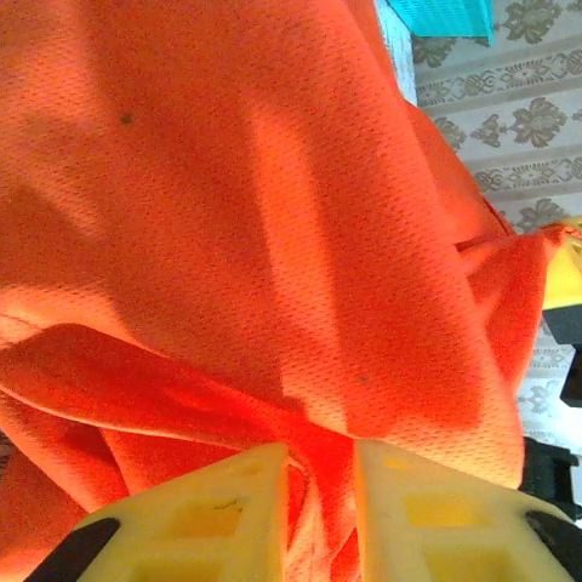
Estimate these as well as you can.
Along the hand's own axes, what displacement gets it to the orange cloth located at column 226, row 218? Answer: Left by 22 mm, up by 40 mm and forward by 33 mm.
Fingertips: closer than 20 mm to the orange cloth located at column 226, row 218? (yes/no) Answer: No.
